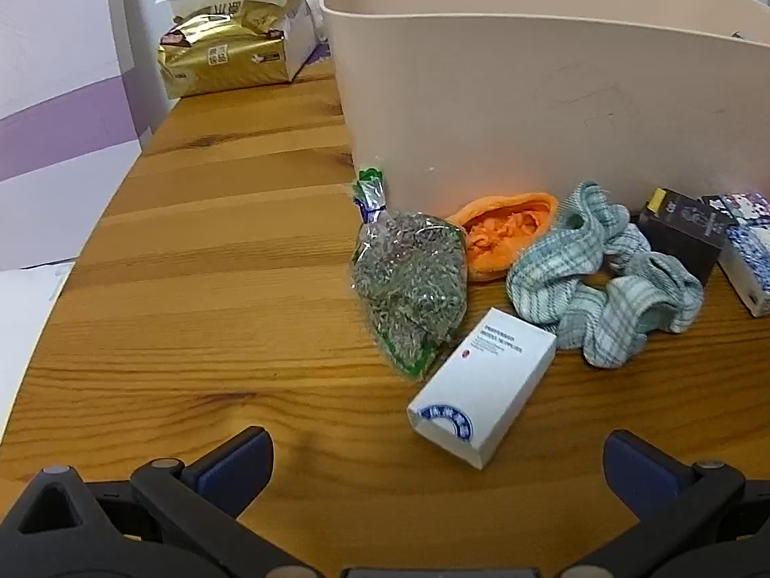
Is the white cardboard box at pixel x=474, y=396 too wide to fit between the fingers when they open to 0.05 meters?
No

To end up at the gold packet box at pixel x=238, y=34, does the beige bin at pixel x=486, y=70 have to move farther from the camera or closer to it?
farther

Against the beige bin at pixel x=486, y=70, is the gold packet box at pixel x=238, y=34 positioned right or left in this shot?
left

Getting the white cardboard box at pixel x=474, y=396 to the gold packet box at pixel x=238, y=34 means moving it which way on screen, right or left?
left

